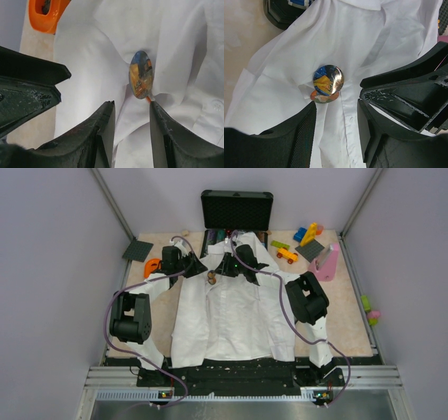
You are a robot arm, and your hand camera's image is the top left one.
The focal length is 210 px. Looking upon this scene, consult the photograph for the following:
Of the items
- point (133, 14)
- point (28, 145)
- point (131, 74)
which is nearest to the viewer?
point (133, 14)

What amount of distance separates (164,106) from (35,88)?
12.9 cm

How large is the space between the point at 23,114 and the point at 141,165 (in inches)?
5.01

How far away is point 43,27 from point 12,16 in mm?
234

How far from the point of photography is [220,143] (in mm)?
172

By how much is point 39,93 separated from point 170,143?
0.335 ft

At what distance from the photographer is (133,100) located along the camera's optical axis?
0.229 meters

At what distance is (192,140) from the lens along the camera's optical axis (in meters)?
0.076

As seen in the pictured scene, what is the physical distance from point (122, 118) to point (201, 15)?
0.514ft

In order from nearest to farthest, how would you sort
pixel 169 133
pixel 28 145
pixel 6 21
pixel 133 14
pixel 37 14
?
pixel 169 133, pixel 133 14, pixel 37 14, pixel 28 145, pixel 6 21

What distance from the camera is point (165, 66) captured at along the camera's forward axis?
0.138 metres

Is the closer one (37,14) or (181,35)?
(181,35)

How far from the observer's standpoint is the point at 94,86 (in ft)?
0.875

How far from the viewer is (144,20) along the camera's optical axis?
0.516ft

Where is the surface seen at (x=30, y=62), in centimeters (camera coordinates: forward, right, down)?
(18.7, -7.0, -1.9)

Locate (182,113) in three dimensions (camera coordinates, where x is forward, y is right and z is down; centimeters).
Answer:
(20.2, 7.2, 3.0)

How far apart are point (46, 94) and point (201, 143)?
0.109 metres

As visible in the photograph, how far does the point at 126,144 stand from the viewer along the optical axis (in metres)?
0.231

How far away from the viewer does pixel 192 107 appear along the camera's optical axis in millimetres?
193

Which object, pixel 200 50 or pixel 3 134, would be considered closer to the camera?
pixel 200 50

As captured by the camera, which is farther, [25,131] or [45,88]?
[25,131]

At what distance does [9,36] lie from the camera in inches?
22.44

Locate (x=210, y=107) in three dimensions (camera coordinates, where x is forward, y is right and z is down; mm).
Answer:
(179, 90, 21)
